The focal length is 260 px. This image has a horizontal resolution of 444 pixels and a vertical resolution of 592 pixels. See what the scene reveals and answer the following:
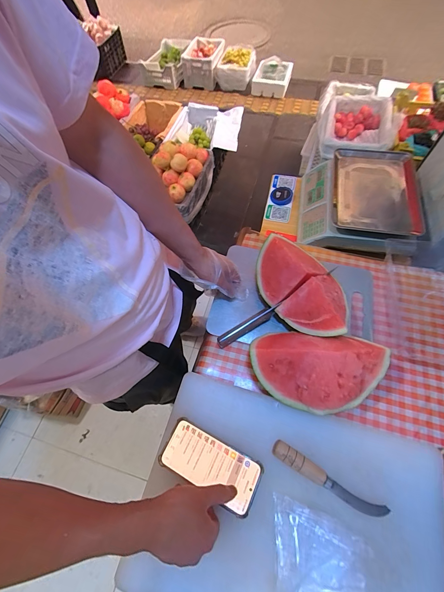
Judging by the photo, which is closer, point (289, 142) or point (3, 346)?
point (3, 346)

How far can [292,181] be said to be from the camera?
3.059 feet

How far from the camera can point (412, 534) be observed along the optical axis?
1.294 feet

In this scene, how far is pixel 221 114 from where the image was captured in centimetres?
172.9

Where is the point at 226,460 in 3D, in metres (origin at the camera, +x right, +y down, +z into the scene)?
(0.006, 0.261, 0.431)

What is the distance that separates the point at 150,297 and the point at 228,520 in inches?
14.24

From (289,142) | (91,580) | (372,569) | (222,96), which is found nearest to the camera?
(372,569)

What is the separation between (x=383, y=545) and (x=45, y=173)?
611mm

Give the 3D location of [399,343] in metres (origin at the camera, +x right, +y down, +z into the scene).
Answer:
(0.354, 0.093, 0.538)

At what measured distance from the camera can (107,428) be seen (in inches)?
48.71

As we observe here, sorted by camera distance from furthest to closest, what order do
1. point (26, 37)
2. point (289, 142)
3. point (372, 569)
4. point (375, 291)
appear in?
1. point (289, 142)
2. point (375, 291)
3. point (372, 569)
4. point (26, 37)

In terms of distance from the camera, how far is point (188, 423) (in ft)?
1.497

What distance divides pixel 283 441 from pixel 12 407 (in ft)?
3.563

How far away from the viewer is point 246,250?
642mm

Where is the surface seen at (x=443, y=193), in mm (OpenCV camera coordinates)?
(634, -296, 761)

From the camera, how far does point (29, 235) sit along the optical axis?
21.8cm

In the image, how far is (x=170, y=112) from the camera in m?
1.880

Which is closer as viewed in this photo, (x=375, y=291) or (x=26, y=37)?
(x=26, y=37)

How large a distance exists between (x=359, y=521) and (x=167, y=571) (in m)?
0.288

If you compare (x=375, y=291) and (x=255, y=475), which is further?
(x=375, y=291)

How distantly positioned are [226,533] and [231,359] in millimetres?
262

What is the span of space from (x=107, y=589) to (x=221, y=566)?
0.976 meters

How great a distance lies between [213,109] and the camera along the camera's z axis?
1767 mm
